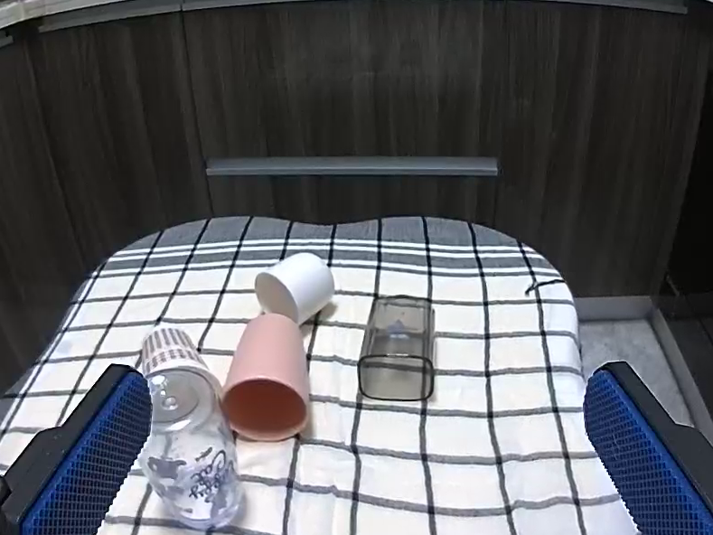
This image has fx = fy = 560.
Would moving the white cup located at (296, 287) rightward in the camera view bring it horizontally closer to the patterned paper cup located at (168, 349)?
no
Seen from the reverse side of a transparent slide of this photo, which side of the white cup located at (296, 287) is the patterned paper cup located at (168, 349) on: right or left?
right
